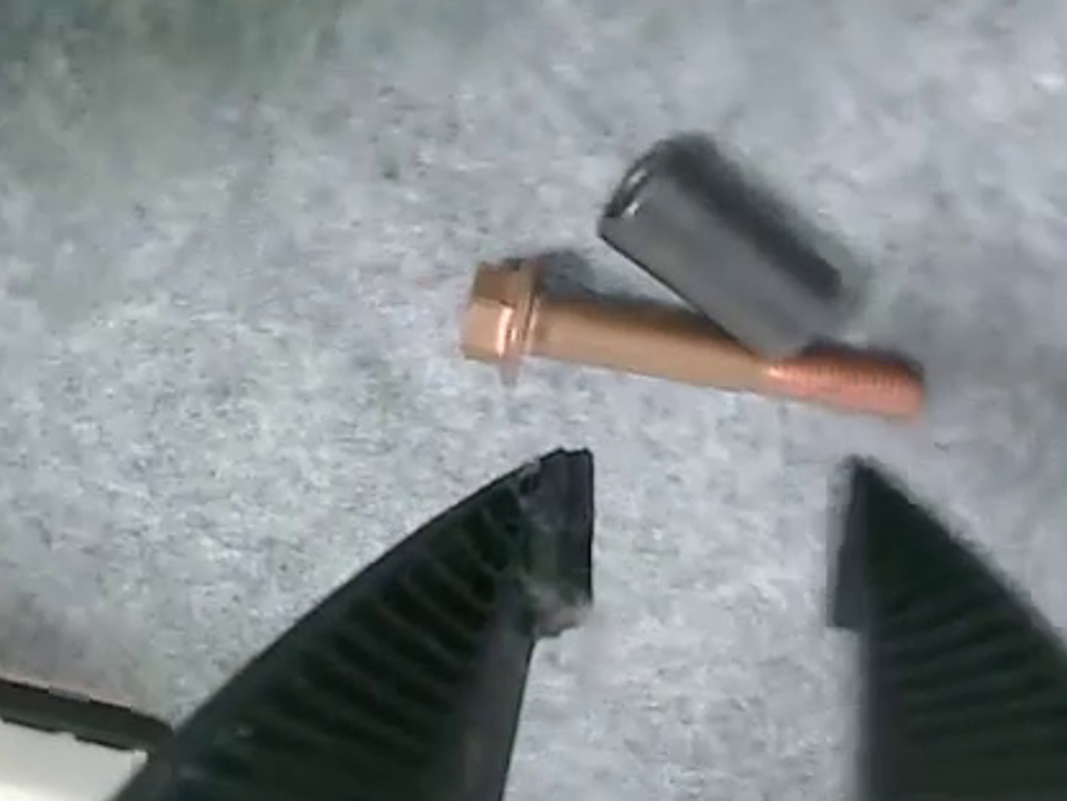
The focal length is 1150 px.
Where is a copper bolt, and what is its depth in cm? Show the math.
Location: (518, 323)
Edge pixels: (466, 314), (903, 361)
Size in the image = sqrt((903 - 466)^2 + (361 - 314)^2) = 440 px
Actual size ≈ 7.1 cm
Depth = focal length * actual size / size in the image = 1150 * 7.1 / 440 = 18.6 cm
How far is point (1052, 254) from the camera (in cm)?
18.1
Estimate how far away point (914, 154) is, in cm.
17.5
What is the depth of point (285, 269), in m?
0.189
